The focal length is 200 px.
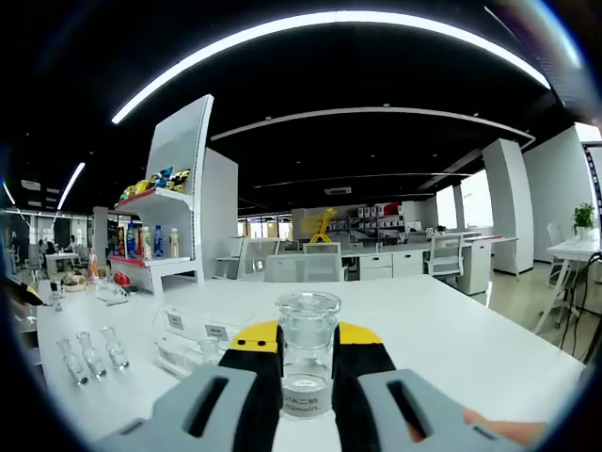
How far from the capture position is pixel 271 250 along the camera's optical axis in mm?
1753

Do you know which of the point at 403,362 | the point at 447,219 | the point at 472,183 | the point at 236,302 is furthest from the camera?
the point at 447,219

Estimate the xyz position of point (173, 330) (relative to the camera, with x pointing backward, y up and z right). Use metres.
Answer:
(-0.311, -0.224, -0.292)

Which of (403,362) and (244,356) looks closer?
(244,356)

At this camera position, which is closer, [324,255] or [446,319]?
[446,319]

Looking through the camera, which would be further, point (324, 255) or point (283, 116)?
point (283, 116)

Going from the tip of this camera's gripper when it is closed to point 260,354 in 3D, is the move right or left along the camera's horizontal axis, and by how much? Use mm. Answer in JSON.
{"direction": "left", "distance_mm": 32}

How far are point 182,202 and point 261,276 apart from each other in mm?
903

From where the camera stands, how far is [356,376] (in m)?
0.056

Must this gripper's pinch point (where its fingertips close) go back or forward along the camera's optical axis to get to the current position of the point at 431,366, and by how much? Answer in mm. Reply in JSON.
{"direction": "forward", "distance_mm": 125}

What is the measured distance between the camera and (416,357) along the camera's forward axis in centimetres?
29.8

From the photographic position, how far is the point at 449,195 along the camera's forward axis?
4.549 m

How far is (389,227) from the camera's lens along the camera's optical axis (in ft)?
15.786

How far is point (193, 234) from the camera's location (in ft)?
3.481

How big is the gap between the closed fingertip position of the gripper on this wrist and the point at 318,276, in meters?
1.031

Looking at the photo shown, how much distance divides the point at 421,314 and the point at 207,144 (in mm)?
3942

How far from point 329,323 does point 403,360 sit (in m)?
0.350

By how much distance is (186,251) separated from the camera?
1.056m

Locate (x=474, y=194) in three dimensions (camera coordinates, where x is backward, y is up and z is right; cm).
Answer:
(-371.3, 82.6, 420.3)

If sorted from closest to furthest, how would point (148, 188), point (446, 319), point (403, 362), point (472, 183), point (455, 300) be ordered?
1. point (403, 362)
2. point (446, 319)
3. point (455, 300)
4. point (148, 188)
5. point (472, 183)

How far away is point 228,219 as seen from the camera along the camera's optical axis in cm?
341.2

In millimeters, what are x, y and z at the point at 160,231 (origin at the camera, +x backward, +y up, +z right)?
(-1079, -29, -1016)

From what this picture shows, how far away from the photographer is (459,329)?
346 mm

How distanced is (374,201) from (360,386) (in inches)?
210.31

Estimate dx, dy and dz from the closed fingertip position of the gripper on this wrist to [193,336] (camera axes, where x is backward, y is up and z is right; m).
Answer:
(-0.168, -0.158, -0.237)

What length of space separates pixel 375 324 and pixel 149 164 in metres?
1.930

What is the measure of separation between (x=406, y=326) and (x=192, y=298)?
2.824ft
